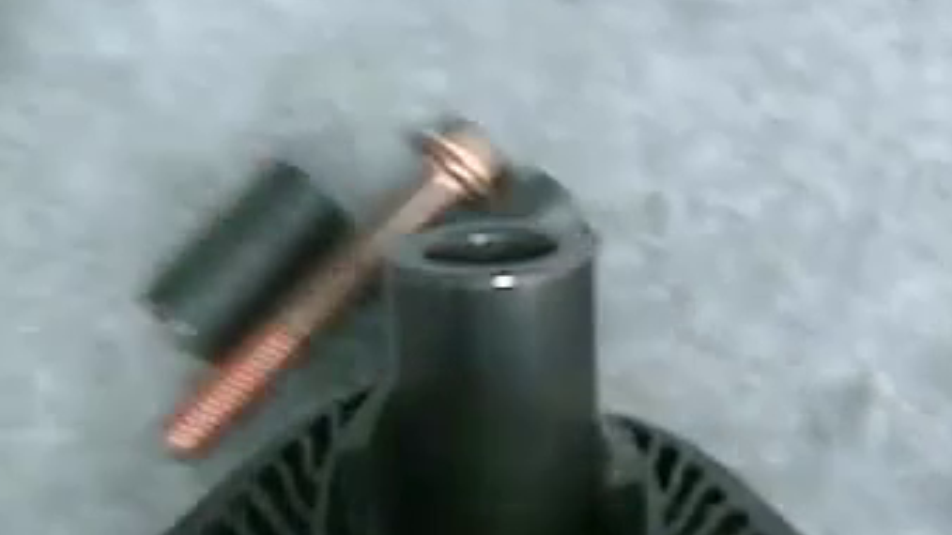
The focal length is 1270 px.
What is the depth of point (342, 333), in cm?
21.9
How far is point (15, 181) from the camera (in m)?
0.252
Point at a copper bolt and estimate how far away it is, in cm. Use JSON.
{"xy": [463, 161], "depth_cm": 21.8}
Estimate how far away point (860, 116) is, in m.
0.226
